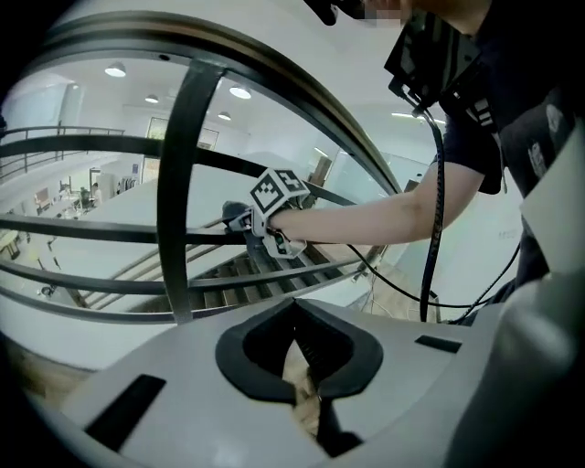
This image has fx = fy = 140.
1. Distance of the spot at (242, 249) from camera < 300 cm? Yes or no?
Yes
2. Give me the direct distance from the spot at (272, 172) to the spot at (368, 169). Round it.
43 cm
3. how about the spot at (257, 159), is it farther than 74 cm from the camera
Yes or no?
Yes
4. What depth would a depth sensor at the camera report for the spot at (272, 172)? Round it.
25 cm
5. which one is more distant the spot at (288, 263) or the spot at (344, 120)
The spot at (288, 263)
